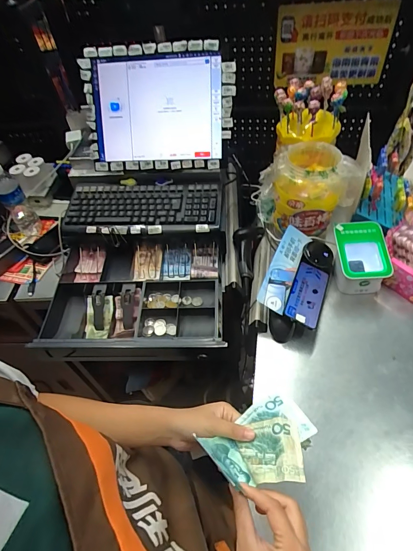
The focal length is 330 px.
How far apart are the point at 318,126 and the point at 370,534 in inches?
30.69

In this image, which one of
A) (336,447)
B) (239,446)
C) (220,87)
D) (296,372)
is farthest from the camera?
(220,87)

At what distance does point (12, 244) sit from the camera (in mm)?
907

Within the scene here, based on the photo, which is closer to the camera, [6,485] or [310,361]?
[6,485]

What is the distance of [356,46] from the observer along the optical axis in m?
0.879

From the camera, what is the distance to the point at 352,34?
869mm

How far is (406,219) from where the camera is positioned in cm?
77.1

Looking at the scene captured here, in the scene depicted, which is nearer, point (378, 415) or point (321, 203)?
point (378, 415)

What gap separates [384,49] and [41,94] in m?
1.056

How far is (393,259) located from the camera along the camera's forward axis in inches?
28.92

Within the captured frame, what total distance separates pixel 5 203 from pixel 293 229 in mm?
778

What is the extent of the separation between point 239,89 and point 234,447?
104.9 centimetres

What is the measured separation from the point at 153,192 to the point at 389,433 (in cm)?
71.6

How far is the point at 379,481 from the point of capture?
52.7 centimetres

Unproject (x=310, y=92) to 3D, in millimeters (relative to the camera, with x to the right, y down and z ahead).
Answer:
(232, -408, 735)

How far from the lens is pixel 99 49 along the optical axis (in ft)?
2.657

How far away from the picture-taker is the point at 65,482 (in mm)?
262

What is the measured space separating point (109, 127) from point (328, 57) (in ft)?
2.103

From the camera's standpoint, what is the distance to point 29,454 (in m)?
0.261

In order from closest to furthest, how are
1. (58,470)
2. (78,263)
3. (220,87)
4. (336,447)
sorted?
(58,470) < (336,447) < (220,87) < (78,263)

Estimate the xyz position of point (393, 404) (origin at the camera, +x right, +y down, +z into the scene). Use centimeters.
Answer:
(33.9, 23.3, 59.8)

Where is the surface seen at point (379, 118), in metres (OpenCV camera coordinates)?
(0.526, -0.479, 1.006)
